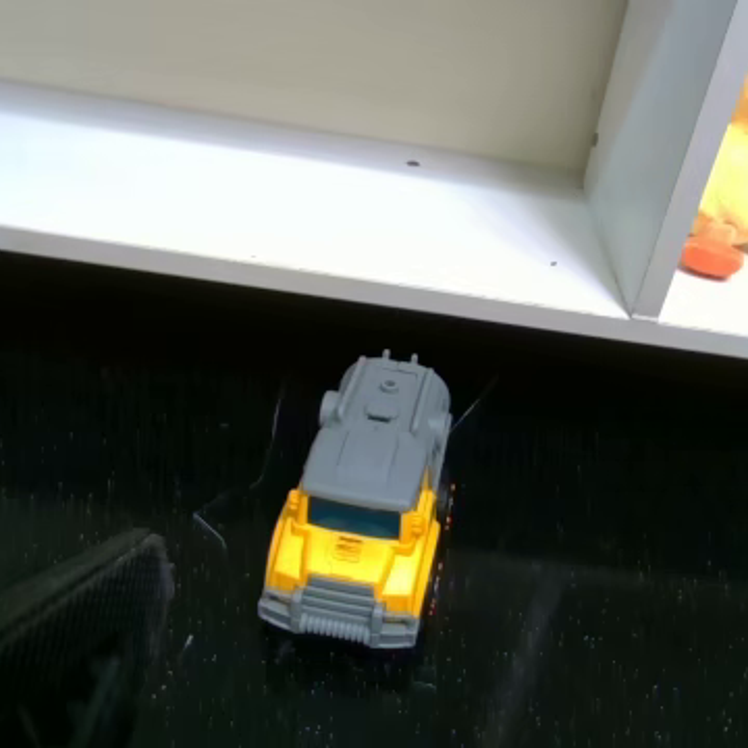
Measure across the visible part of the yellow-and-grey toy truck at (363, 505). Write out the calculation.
Real span ≈ 11.2 cm
Edges: (335, 637), (394, 363)
Span in pixels = √((394 - 335)² + (637 - 363)²) = 280 px
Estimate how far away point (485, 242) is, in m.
0.342
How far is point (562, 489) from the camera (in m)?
0.336
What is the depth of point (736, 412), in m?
0.413
